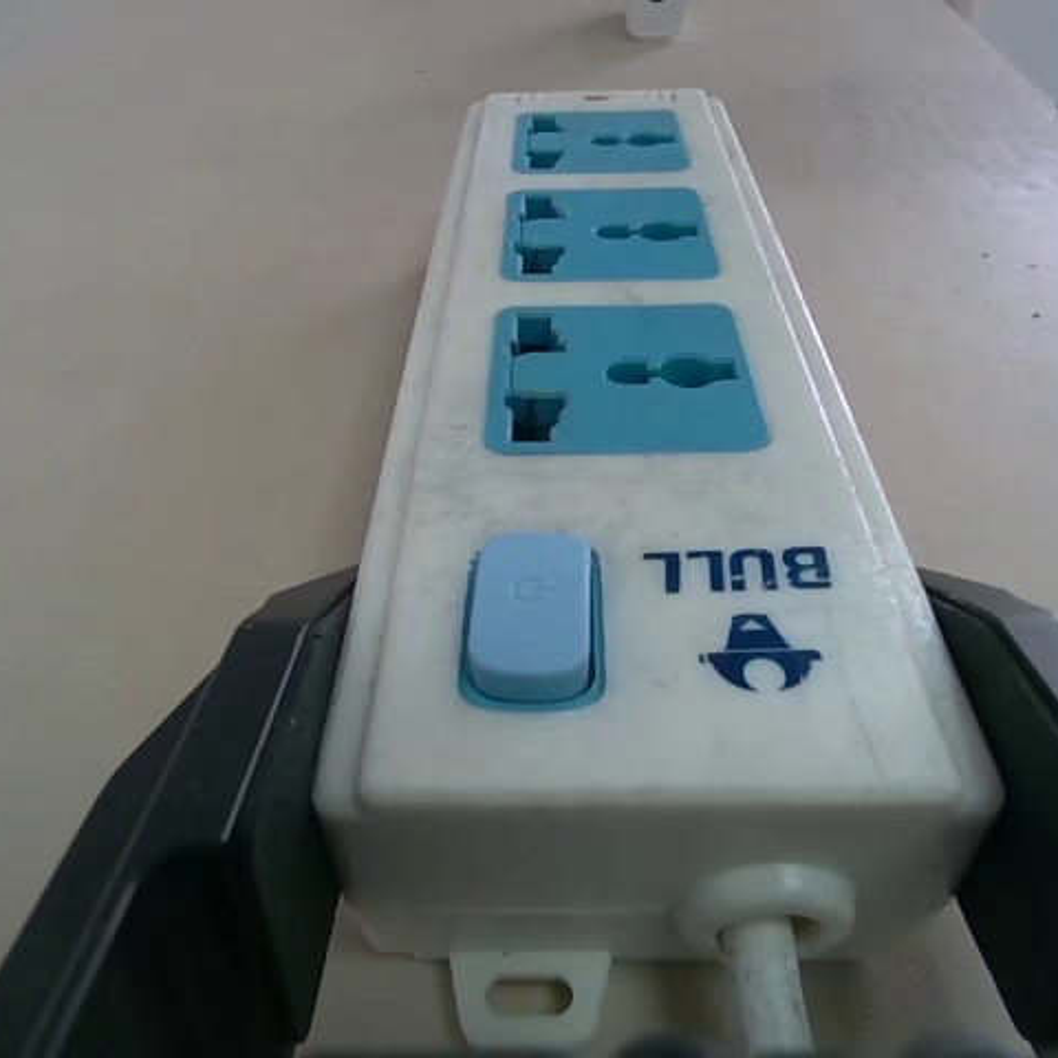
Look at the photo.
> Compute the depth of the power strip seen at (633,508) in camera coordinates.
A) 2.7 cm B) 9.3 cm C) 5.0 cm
B)
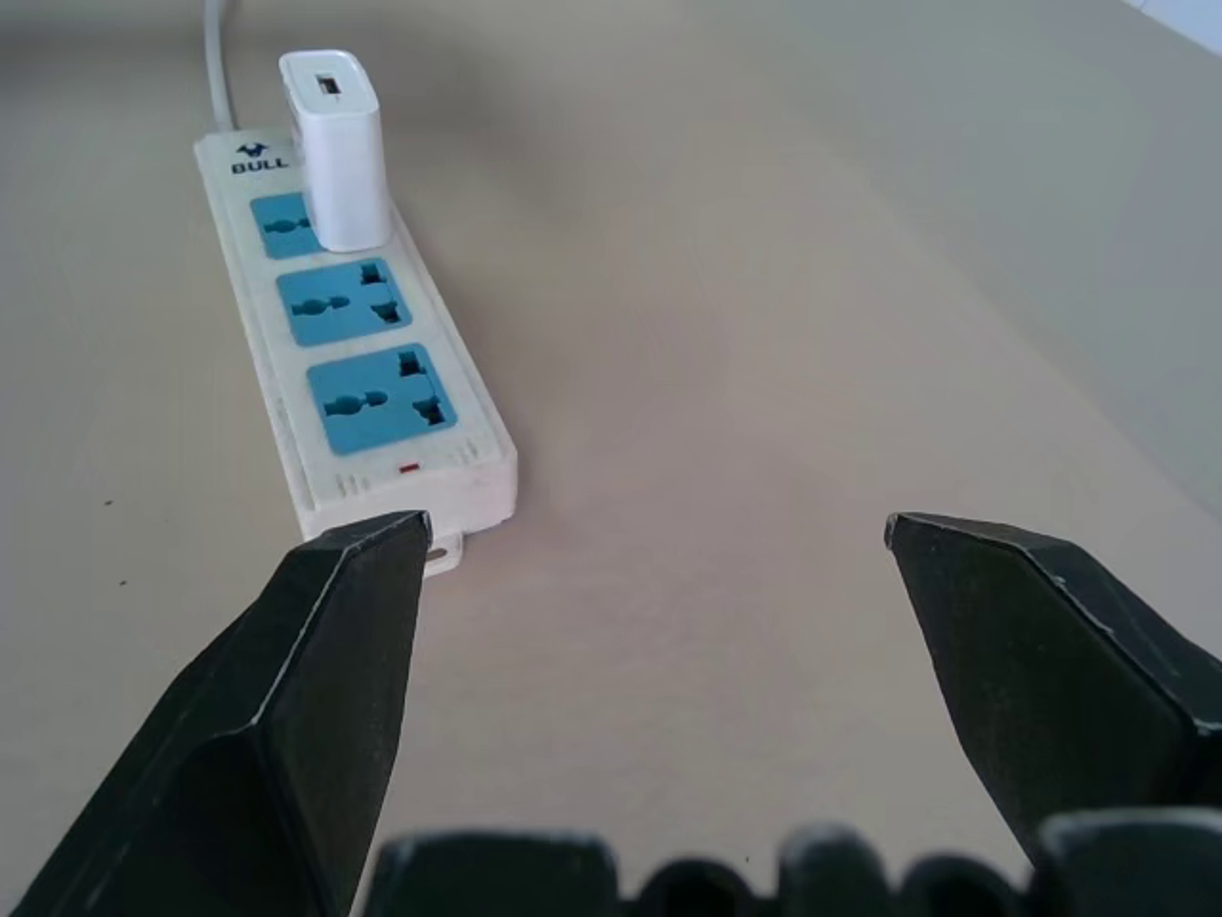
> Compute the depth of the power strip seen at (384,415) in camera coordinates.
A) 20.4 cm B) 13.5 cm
A)
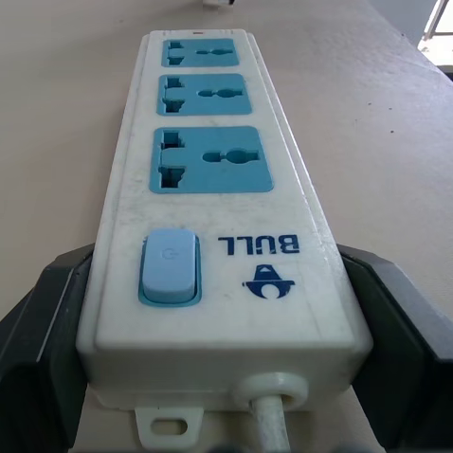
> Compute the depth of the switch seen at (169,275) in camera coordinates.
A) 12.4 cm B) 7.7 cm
B)
